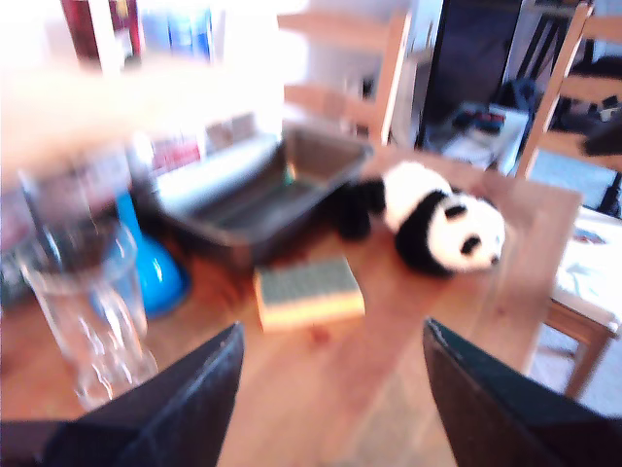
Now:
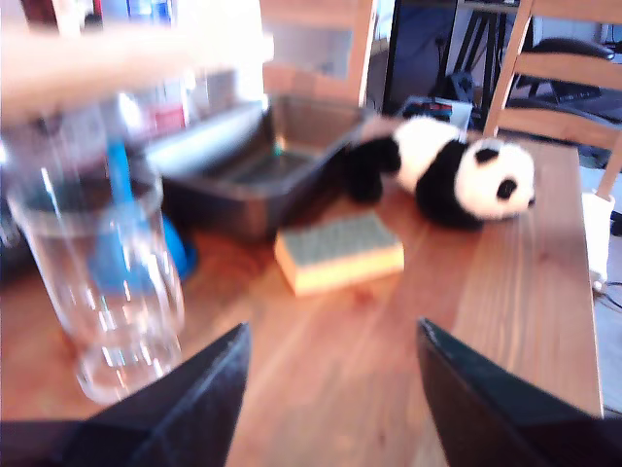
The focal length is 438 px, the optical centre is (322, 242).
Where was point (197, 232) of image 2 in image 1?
[197, 259]
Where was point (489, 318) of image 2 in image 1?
hidden
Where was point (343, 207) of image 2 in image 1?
[332, 244]
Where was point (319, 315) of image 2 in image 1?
[277, 350]
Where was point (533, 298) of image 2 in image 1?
hidden
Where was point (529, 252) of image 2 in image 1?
[489, 306]
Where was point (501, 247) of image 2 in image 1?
[464, 299]
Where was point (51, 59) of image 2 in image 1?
[80, 119]
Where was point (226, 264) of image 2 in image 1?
[213, 293]
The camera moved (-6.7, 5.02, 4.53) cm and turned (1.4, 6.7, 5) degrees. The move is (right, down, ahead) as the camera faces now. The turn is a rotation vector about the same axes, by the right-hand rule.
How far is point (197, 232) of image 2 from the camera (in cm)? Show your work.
Match in image 1: (197, 259)
Lens distortion: small
With the camera's turn undone = (197, 259) rotated by (-1.4, -6.7, -5) degrees = (142, 284)
Shift in x = 142 - 197 = -55 px
Pixels from centre = 142 - 322 = -180 px
Depth = (focal length * move right - pixels from centre * move ahead) / shift = (438 * (-6.7) - (-180) * 4.53) / (-55) = (-2934.6 - (-815.4)) / (-55) = -2119.2 / (-55) = 38.5 cm
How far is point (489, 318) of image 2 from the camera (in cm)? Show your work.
Match in image 1: hidden, so can't triangulate
Depth by eye: about 30.8 cm
